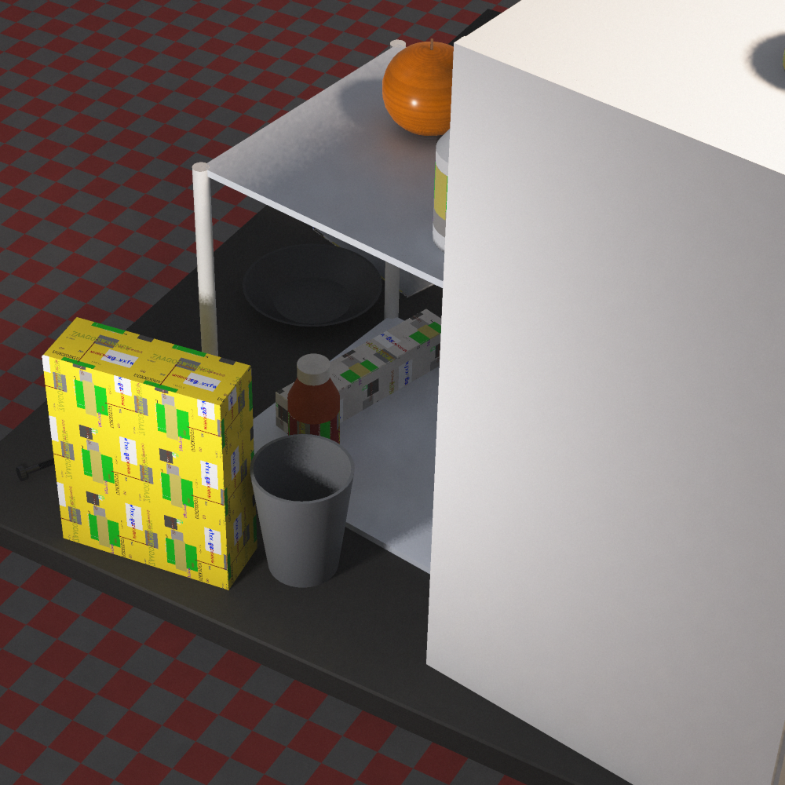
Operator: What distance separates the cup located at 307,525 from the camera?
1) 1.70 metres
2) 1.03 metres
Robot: 1
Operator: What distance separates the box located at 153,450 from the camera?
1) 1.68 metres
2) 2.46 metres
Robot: 1
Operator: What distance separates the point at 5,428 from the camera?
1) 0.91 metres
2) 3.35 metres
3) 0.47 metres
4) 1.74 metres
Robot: 2
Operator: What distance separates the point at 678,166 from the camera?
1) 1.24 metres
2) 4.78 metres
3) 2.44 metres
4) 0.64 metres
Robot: 1
